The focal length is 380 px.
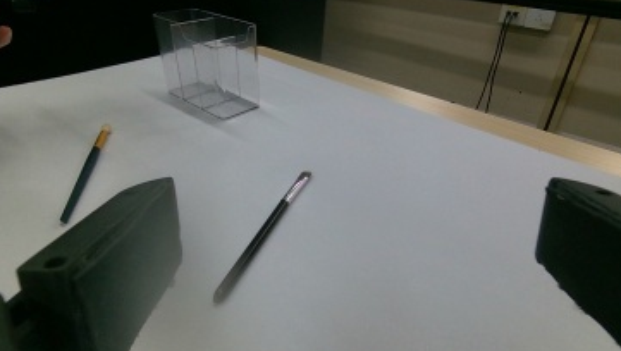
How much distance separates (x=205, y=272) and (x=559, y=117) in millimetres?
1497

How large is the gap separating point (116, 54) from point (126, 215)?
2.958ft

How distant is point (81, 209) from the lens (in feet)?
0.998

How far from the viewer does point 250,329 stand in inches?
8.53

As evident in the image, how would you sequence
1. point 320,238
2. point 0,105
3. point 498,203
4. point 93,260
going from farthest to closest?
point 0,105 > point 498,203 > point 320,238 > point 93,260

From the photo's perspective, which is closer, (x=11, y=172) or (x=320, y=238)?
(x=320, y=238)

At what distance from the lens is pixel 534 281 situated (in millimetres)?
242

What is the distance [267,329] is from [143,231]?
16.3 cm

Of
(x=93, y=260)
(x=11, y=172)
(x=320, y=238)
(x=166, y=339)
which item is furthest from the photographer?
(x=11, y=172)

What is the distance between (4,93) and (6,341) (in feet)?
1.937

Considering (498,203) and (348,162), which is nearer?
(498,203)

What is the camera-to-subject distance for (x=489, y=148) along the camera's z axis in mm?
390

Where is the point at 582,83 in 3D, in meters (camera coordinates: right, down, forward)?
(0.947, -0.321, 1.253)

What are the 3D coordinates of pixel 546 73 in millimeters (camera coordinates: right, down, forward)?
(847, -368, 1299)

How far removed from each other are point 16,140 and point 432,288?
1.406 feet

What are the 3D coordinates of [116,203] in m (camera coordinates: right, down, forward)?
(-0.039, 0.006, 0.075)

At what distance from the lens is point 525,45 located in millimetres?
1294

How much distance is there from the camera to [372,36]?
164.0 cm

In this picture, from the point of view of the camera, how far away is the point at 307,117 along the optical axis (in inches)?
17.55

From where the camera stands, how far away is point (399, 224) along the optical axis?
11.43 inches

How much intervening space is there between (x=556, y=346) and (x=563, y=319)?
0.074ft

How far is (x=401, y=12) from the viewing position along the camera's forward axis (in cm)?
151.2

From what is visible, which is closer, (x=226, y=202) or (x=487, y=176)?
(x=226, y=202)
